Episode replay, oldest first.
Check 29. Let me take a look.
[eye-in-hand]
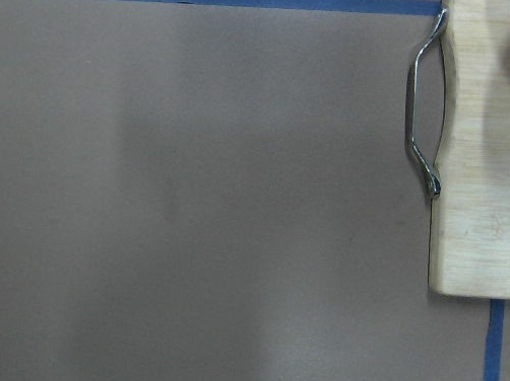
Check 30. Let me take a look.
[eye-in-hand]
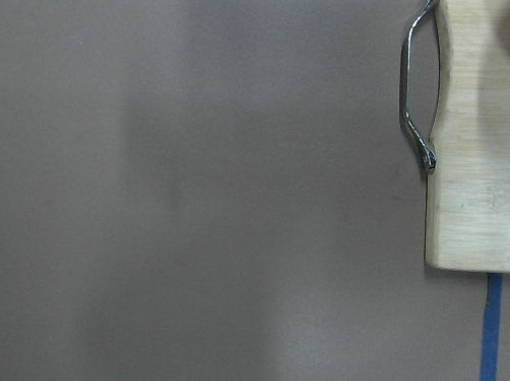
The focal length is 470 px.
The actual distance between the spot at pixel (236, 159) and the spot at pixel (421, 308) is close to fifteen centimetres.
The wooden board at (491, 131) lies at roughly twenty-nine centimetres from the camera.
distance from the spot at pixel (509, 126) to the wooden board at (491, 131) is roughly one centimetre
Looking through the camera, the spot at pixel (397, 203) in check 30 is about thirty centimetres away.
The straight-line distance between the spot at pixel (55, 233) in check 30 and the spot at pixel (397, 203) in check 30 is twenty-three centimetres.
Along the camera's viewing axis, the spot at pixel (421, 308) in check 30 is thirty-one centimetres out.
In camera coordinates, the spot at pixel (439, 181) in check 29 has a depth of twenty-nine centimetres.
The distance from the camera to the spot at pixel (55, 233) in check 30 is thirty-one centimetres.
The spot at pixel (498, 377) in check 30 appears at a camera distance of thirty-one centimetres.
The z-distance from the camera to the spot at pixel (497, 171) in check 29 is twenty-nine centimetres.
